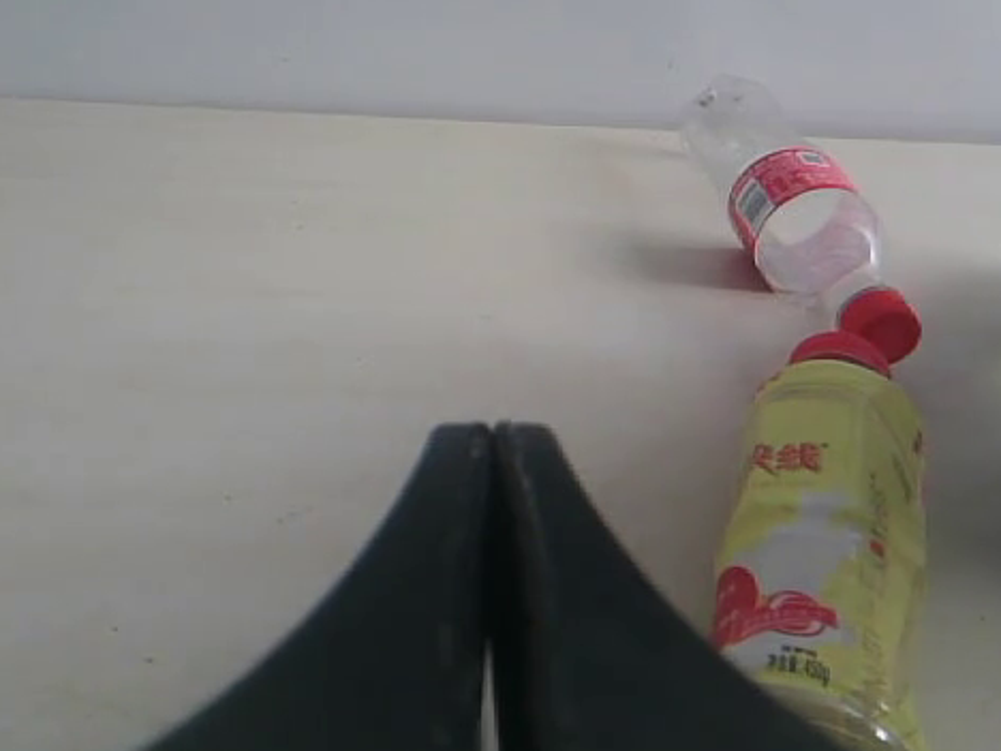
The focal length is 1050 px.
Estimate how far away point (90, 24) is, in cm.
64.0
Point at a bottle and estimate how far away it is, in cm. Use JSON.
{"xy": [824, 542], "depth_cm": 31.1}
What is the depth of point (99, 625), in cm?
33.2
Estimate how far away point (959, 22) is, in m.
0.71
